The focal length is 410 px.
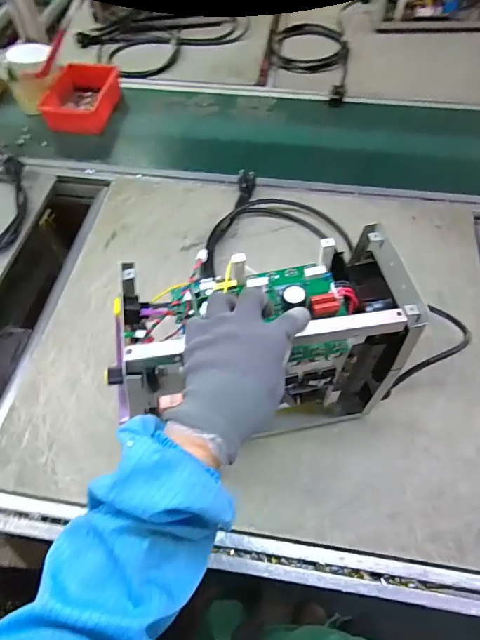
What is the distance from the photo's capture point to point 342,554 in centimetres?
48.7

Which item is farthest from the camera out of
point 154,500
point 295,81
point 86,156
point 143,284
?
point 295,81

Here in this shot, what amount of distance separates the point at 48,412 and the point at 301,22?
4.178 feet

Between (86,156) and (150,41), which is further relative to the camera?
(150,41)

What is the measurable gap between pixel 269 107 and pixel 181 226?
0.438 metres

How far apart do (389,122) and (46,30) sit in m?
0.851

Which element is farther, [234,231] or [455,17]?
[455,17]

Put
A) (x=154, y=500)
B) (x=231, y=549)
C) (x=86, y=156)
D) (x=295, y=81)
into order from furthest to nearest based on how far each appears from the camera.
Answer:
(x=295, y=81) → (x=86, y=156) → (x=231, y=549) → (x=154, y=500)

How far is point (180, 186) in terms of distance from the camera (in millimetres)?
838

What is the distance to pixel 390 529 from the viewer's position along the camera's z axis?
49.9 cm

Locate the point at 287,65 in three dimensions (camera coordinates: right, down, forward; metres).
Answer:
(0.127, -0.684, 1.111)

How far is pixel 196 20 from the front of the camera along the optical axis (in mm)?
1204

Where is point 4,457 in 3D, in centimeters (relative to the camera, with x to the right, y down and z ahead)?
(-31.7, 18.5, 55.7)

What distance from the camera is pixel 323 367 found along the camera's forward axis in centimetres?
48.1

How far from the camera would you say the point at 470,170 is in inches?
27.87

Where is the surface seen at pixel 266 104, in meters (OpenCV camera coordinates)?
(0.064, -0.523, 1.003)

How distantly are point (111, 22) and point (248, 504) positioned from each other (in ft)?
4.277

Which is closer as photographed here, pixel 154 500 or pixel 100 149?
pixel 154 500

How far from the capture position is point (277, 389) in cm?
32.6

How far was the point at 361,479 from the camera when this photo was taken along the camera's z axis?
0.538 metres

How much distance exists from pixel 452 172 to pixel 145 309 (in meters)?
0.606

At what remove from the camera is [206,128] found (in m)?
0.969

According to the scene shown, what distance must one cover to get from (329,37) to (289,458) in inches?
45.18
